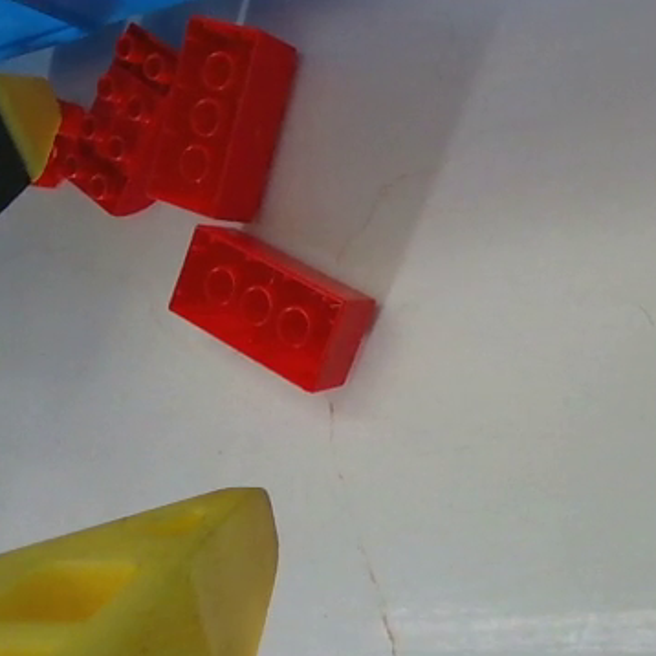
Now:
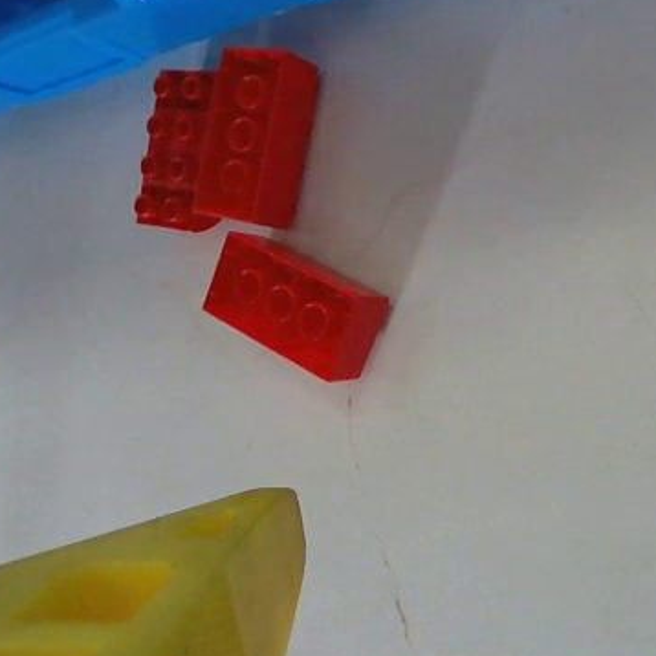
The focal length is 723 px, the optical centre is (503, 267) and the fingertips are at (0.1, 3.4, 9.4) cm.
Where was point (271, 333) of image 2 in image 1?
[247, 337]
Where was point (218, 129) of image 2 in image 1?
[180, 110]
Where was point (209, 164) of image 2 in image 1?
[167, 148]
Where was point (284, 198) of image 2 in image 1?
[251, 189]
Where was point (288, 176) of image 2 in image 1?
[256, 165]
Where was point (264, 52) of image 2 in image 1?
[236, 29]
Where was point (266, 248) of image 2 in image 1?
[239, 244]
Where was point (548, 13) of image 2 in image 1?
out of view
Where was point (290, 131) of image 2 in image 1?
[262, 116]
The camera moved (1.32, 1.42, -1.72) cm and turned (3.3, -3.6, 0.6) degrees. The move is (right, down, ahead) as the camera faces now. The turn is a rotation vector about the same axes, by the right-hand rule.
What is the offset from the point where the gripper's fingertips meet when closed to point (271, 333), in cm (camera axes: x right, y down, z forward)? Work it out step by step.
Same point in image 1: (247, 337)
Lens distortion: small
Without the rotation = (247, 337) rotated by (-3.3, 3.6, -0.6) degrees = (296, 380)
Parallax in y = 380 - 333 = 47 px
Pixels from centre = 380 - 267 = 113 px
Depth = (focal length × move down - pixels from centre × move ahead) / parallax = (723 × 1.42 - 113 × (-1.72)) / 47 = (1026.66 - (-194.36)) / 47 = 1221.02 / 47 = 26.0 cm
Right of the camera = (x - centre x) × depth / focal length = (271 - 503) × 26.0 / 723 = -8.3 cm
Down from the camera = (y - centre y) × depth / focal length = (333 - 267) × 26.0 / 723 = 2.4 cm
From the fingertips = (right, down, depth) - fingertips = (-8.3, 2.4, 26.0) - (0.1, 3.4, 9.4) = (-8.4, -1.0, 16.6) cm
Would the fingertips close on that exact spot? no
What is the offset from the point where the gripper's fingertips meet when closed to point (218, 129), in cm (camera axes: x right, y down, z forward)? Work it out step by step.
Same point in image 1: (180, 110)
Lens distortion: small
Without the rotation = (180, 110) rotated by (-3.3, 3.6, -0.6) degrees = (235, 160)
Parallax in y = 160 - 129 = 31 px
Pixels from centre = 160 - 267 = -107 px
Depth = (focal length × move down - pixels from centre × move ahead) / parallax = (723 × 1.42 - (-107) × (-1.72)) / 31 = (1026.66 - 184.04) / 31 = 842.62 / 31 = 27.2 cm
Right of the camera = (x - centre x) × depth / focal length = (218 - 503) × 27.2 / 723 = -10.7 cm
Down from the camera = (y - centre y) × depth / focal length = (129 - 267) × 27.2 / 723 = -5.2 cm
From the fingertips = (right, down, depth) - fingertips = (-10.7, -5.2, 27.2) - (0.1, 3.4, 9.4) = (-10.8, -8.6, 17.8) cm
Would the fingertips close on that exact spot? no
